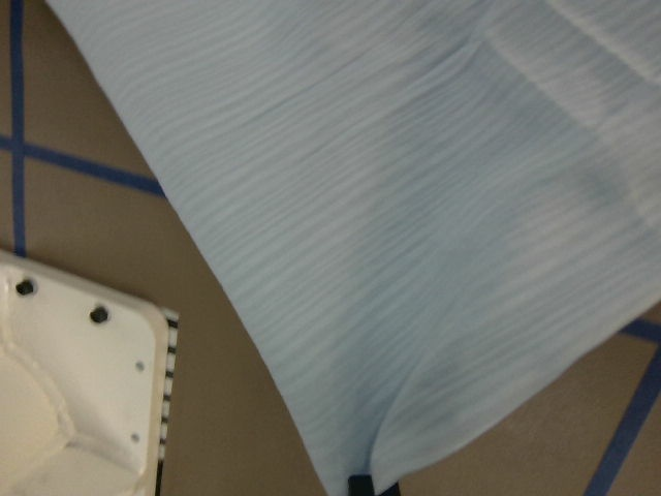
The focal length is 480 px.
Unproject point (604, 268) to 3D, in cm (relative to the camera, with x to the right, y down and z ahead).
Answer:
(11.5, 0.9, 20.1)

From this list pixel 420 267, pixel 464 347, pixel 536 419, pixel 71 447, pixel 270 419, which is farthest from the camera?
pixel 71 447

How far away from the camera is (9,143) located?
1.006 ft

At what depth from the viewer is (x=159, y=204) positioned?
0.930ft

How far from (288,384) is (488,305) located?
0.094m

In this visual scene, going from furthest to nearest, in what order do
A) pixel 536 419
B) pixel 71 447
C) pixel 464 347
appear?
pixel 71 447 → pixel 536 419 → pixel 464 347

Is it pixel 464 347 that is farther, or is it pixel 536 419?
pixel 536 419

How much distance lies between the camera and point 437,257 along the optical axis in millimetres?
219

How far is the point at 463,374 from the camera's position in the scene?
0.193 m

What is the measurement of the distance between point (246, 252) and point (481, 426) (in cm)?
13.1

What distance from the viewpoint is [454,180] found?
22.2 cm

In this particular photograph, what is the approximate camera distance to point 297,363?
0.713 feet

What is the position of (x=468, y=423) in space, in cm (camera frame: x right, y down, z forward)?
(5.3, 6.9, 18.6)

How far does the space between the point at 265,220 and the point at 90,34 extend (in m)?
0.141

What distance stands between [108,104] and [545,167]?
235 millimetres

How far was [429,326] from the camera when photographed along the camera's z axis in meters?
0.207

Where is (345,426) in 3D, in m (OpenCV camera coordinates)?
(0.006, 0.074, 0.197)

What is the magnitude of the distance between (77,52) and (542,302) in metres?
0.278

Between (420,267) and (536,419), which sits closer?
(420,267)

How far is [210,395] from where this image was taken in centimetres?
31.4

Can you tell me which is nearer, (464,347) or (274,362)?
(464,347)

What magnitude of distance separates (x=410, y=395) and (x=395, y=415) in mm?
11

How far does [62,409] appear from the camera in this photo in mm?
357
